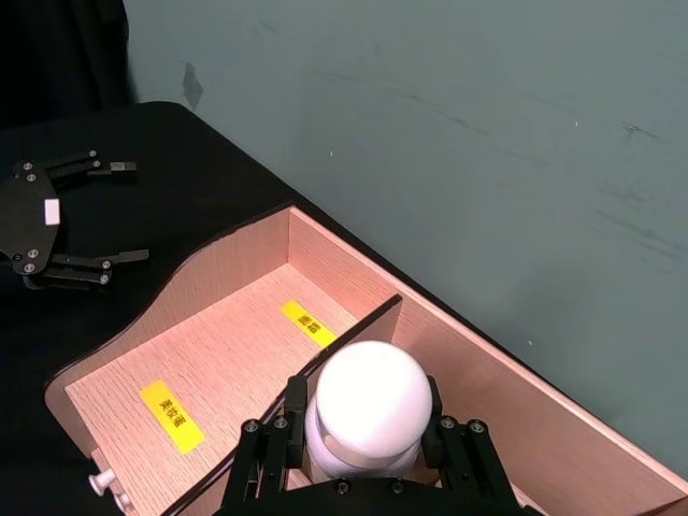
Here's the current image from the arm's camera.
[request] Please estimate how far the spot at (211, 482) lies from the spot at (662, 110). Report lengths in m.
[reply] 0.325m.
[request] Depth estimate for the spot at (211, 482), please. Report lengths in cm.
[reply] 20.1cm.
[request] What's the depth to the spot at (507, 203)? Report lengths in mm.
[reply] 353mm.
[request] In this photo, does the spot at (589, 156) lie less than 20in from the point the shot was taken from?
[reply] Yes.
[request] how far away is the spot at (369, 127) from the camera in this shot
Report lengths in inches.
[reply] 17.1in.
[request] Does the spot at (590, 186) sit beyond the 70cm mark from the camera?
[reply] No.
